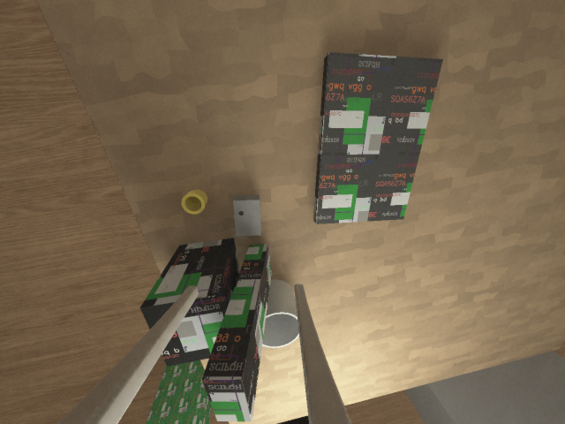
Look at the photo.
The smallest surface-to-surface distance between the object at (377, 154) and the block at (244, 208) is 93mm.
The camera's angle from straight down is 23 deg.
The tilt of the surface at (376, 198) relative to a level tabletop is 0 deg.
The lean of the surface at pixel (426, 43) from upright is 90 deg.
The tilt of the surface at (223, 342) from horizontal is 90 deg.
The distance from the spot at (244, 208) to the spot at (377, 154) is 222mm.
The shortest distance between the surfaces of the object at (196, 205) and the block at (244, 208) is 39mm.
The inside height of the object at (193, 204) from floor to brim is 26mm.
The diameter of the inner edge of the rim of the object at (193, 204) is 22mm.
